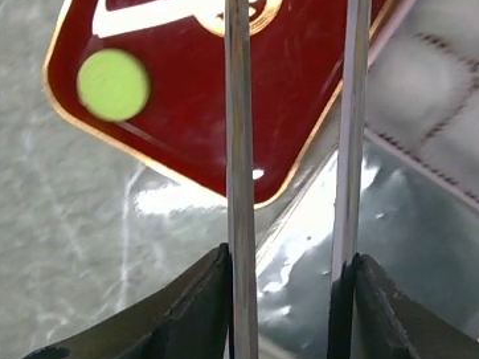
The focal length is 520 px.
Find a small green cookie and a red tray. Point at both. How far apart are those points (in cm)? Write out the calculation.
Small green cookie: pixel (113, 84), depth ~ 32.7 cm
Red tray: pixel (127, 1), depth ~ 31.9 cm
Gap in the image plane ~ 5.1 cm
Depth gap = 32.7 - 31.9 = 0.8 cm
Straight-line distance = sqrt(gap in the image plane**2 + depth gap**2) = sqrt(5.1**2 + 0.8**2) = 5.2 cm
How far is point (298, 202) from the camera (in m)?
0.361
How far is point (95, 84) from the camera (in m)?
0.328
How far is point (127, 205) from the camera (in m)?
0.367
